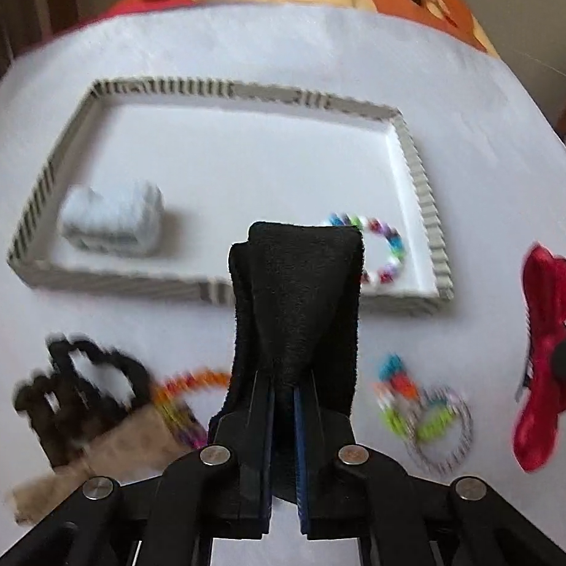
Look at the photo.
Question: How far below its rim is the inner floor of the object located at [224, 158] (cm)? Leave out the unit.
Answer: 3.4

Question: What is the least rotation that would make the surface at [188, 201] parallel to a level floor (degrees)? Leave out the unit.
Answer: 1

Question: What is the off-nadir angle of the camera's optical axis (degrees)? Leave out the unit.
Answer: 29

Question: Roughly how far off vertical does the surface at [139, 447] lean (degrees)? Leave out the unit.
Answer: 83

